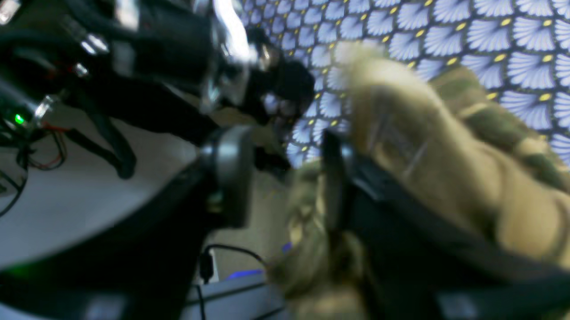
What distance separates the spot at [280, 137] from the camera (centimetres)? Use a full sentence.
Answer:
The spot at [280, 137] is at a depth of 27.2 centimetres.
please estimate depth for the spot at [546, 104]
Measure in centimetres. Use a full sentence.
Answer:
The spot at [546, 104] is at a depth of 14.2 centimetres.
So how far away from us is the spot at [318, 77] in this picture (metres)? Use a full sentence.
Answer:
The range from the camera to the spot at [318, 77] is 0.255 metres.
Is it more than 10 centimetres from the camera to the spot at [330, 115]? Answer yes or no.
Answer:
Yes.
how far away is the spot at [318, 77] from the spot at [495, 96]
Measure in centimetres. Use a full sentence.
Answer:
Going straight from the spot at [495, 96] to the spot at [318, 77] covers 14.9 centimetres.
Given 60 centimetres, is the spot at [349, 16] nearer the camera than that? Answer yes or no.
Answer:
Yes.
